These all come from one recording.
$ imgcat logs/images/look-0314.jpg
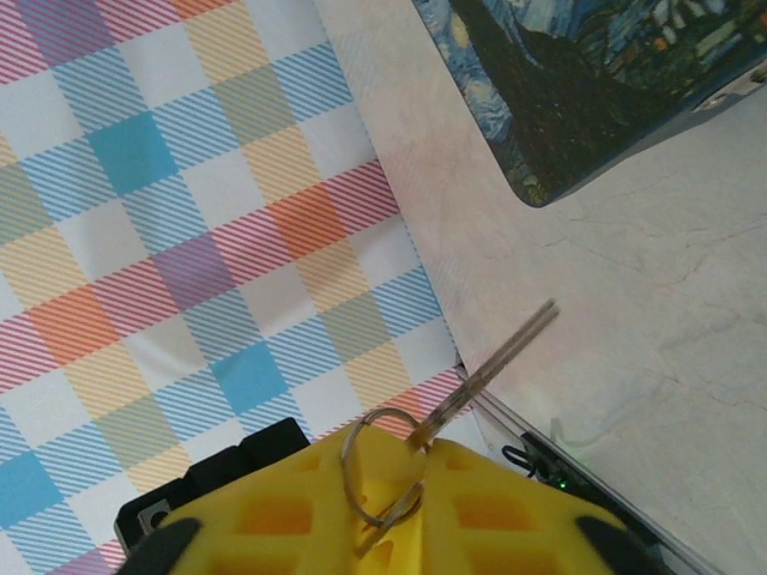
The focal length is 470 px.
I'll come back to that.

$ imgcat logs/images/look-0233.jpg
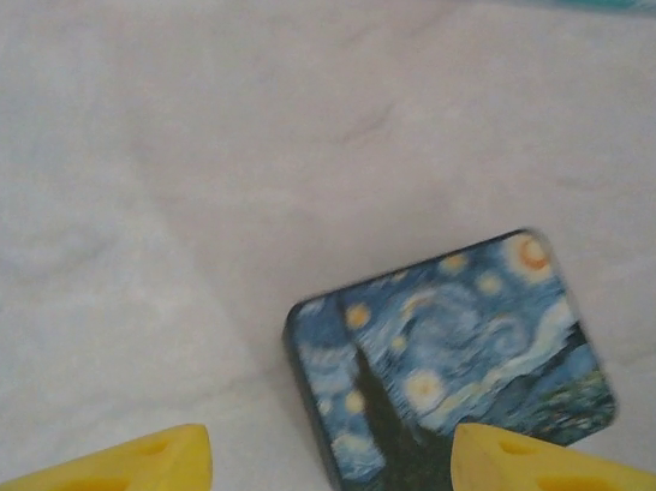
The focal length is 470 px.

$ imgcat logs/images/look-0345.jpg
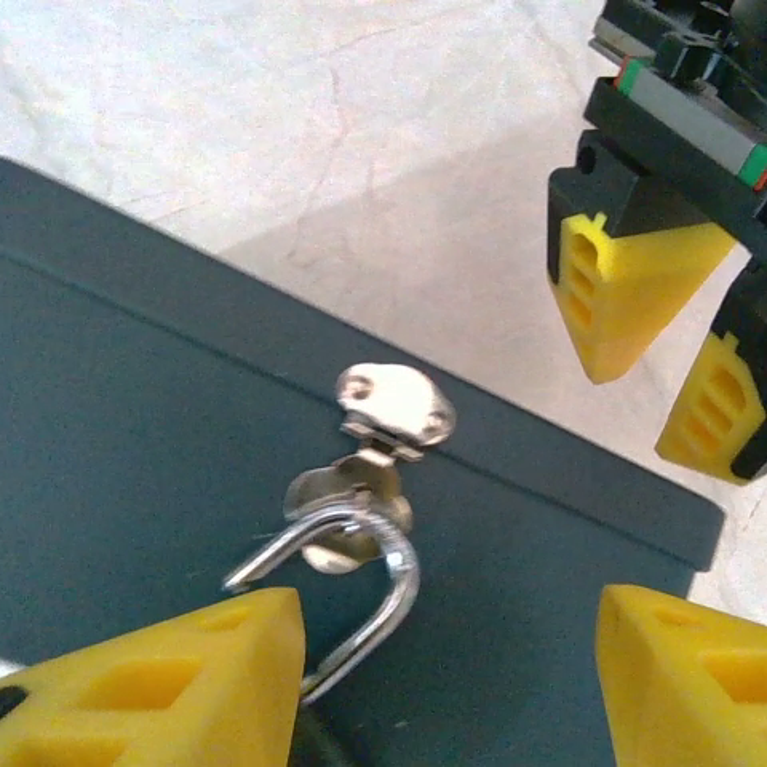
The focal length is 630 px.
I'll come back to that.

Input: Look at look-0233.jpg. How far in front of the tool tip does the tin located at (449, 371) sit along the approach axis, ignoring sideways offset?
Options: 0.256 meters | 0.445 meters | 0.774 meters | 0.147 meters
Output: 0.147 meters
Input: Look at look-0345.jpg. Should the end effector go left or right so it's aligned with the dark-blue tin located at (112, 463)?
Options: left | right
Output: left
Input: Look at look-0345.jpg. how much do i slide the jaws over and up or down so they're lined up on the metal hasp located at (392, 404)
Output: Left 0.011 meters, up 0.017 meters.
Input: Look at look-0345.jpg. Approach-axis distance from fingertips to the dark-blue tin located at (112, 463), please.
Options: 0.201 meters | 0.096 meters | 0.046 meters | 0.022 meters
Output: 0.022 meters
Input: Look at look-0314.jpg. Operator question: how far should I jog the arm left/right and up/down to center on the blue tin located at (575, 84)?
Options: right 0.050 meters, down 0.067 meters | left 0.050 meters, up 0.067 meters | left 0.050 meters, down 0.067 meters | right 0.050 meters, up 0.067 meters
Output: right 0.050 meters, up 0.067 meters
